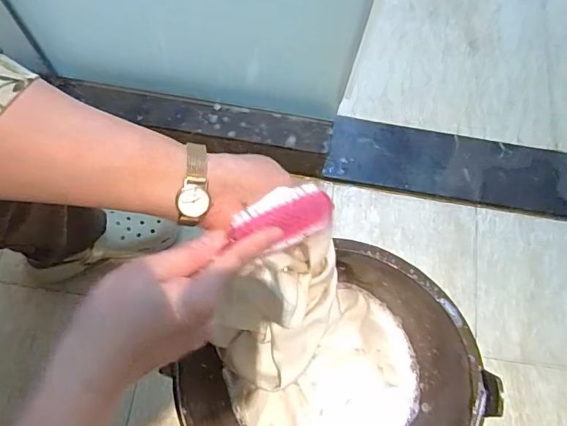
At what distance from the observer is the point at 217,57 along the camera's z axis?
730 mm

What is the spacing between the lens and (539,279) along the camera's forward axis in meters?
0.824

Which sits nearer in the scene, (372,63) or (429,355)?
(429,355)

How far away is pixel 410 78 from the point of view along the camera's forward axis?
948 millimetres

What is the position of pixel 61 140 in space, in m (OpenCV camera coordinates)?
(-0.143, -0.047, 0.282)

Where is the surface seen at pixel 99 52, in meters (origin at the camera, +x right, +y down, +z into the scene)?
(-0.307, -0.268, 0.729)

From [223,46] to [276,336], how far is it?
0.492 meters

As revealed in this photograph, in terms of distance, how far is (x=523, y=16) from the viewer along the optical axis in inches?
40.13

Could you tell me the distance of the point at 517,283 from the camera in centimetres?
82.2

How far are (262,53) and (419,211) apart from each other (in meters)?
0.431

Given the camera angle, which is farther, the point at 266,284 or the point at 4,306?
the point at 4,306

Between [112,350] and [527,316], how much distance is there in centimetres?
79.0

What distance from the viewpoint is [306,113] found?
799 millimetres

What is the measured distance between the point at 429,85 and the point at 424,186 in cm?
23.6

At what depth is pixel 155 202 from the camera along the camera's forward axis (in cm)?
31.8

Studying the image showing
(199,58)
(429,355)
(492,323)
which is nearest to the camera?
(429,355)

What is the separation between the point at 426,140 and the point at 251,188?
67.3cm

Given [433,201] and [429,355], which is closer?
[429,355]

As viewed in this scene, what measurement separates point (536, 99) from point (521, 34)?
17.0 centimetres

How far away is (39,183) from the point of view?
0.942ft

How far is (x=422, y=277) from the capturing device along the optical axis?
0.435m

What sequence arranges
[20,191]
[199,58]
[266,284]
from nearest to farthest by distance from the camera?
[20,191], [266,284], [199,58]

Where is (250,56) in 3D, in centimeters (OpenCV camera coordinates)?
(-5.5, -25.9, 72.1)
